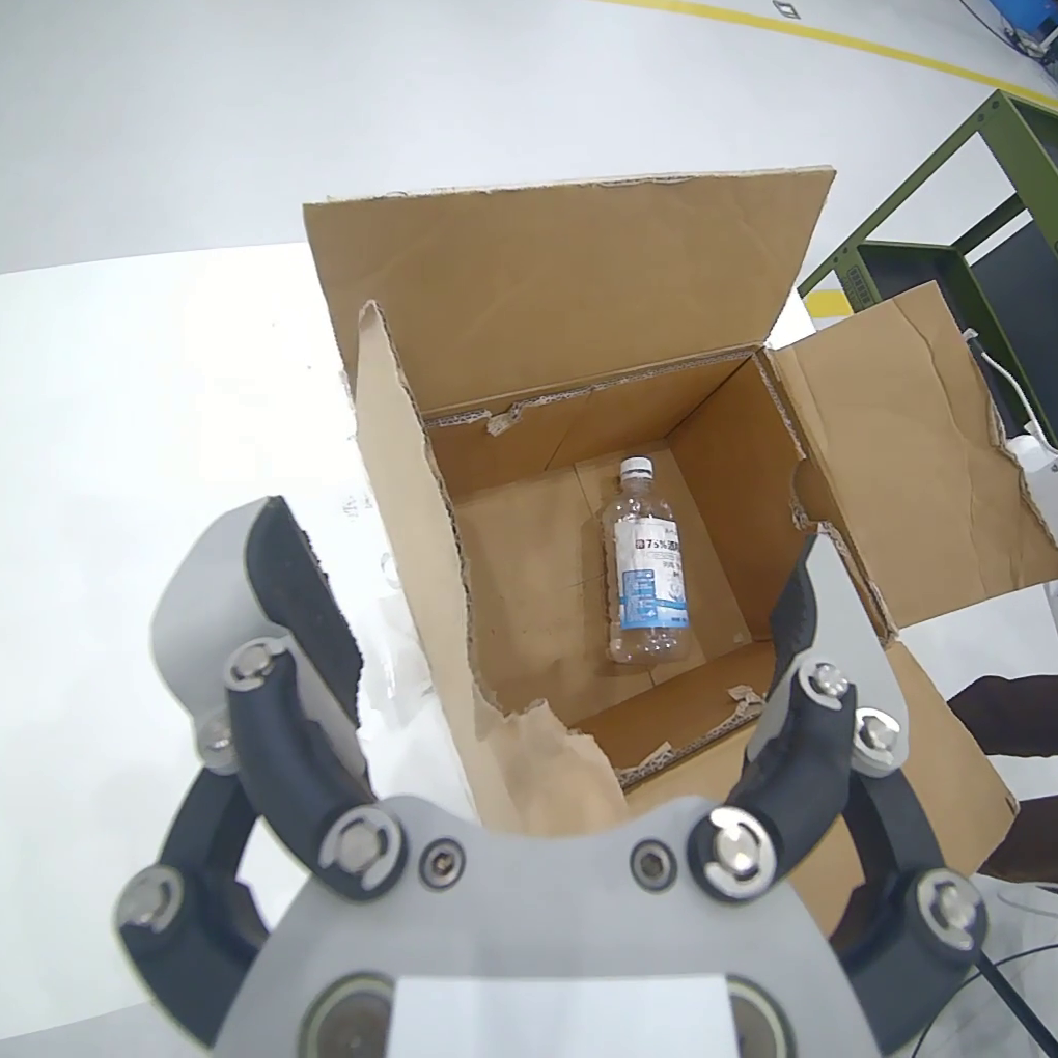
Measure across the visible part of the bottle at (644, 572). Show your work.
Real size ≈ 18.2 cm
Opposite edges: (639, 456), (649, 665)
Size in the image = √((649 − 639)² + (665 − 456)²) = 209 px
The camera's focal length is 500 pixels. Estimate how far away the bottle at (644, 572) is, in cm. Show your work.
Depth = focal length × real size / size in the image = 500 × 18.2 / 209 = 43.5 cm
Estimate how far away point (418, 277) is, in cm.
22.7
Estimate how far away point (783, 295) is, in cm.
35.0
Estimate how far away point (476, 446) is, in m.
0.357
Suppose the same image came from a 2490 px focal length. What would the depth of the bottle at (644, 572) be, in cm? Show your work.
Depth = focal length × real size / size in the image = 2490 × 18.2 / 209 = 216.8 cm
